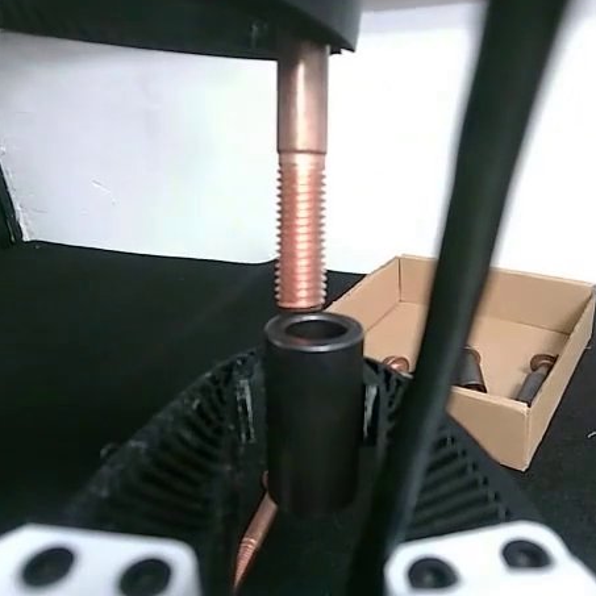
Question: how long the bolt in real life
[A] 50 millimetres [B] 74 millimetres
Answer: A

Question: Tell me how far into the scene the bolt sits, measured from the camera.
[A] 114 millimetres [B] 191 millimetres [C] 40 millimetres [D] 68 millimetres
Answer: A

Question: Estimate the distance between the camera and the black sleeve.
[A] 114 millimetres [B] 167 millimetres
Answer: A

